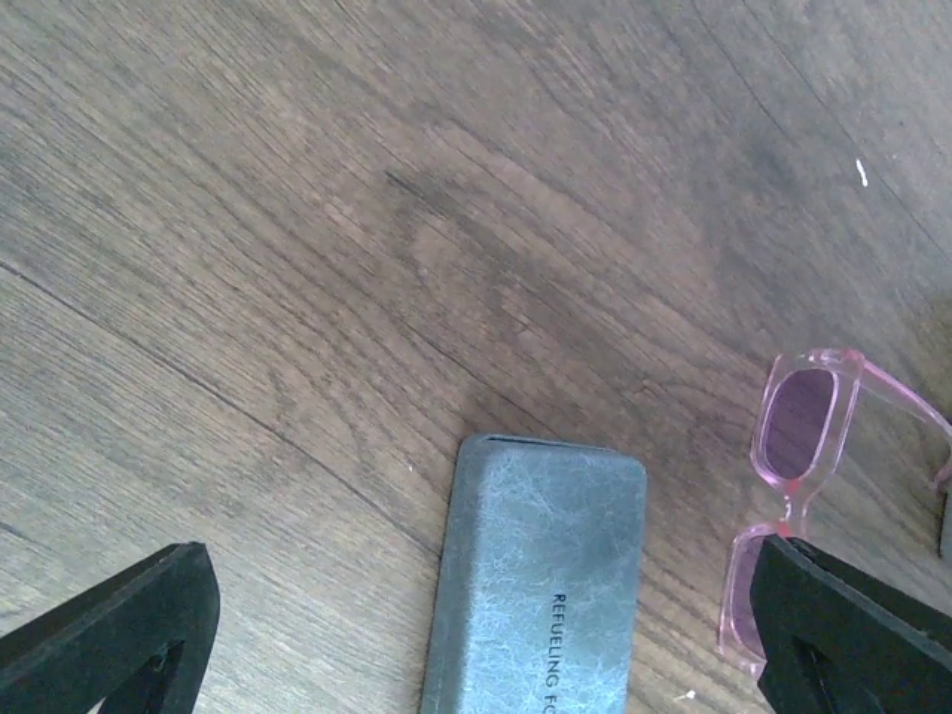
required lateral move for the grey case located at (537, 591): Right
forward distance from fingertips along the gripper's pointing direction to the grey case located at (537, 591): 0.072 m
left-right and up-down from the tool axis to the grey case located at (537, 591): Right 0.018 m / down 0.079 m
